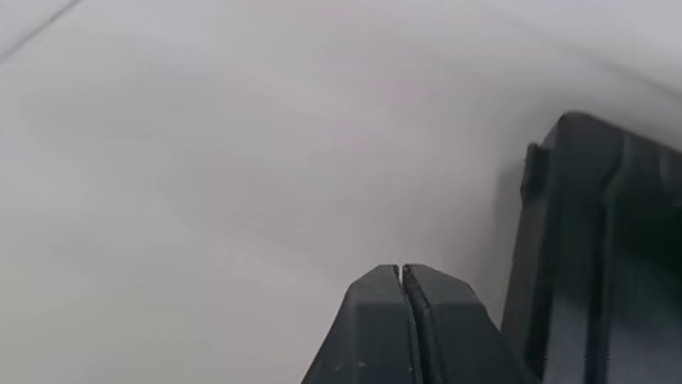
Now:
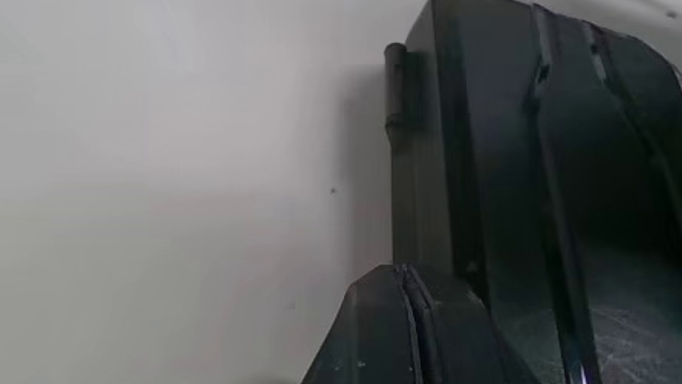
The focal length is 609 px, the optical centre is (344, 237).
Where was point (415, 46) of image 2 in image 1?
[545, 146]
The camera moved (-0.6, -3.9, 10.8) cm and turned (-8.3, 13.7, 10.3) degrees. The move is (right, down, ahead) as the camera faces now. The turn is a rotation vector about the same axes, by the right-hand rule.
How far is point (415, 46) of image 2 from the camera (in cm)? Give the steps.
Same point in image 1: (545, 146)
Lens distortion: small
Without the rotation = (545, 146) rotated by (8.3, -13.7, -10.3) degrees = (371, 38)
Shift in x = 371 − 415 = -44 px
Pixels from centre = 371 − 344 = 27 px
Depth = (focal length × move right − pixels from centre × move ahead) / shift = (609 × (-0.6) − 27 × 10.8) / (-44) = (-365.4 − 291.6) / (-44) = -657 / (-44) = 14.9 cm
